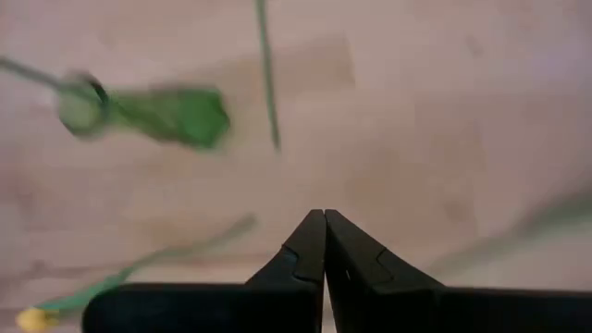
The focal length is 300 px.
Q1. depth of the spot at pixel (65, 265)
I need it in metres.
A1. Around 0.351 m.

Q2. How far is the spot at pixel (177, 108) from where the picture was taken? I need it in metres.
A2. 0.294 m or so.

Q3. Is the spot at pixel (185, 162) at less than 0.41 m from the camera? Answer yes or no.
A3. yes

Q4. How far does the spot at pixel (146, 166) lie from the point of view of this shot? I need it in metres.
A4. 0.310 m from the camera.

Q5. How far would I have to move to get from the spot at pixel (421, 223) to the spot at pixel (177, 108) in a straight line? I need it in metres.
A5. Estimated: 0.251 m.

Q6. What is the distance between the camera and the spot at pixel (421, 223)? I need it in metres.
A6. Its depth is about 0.249 m.

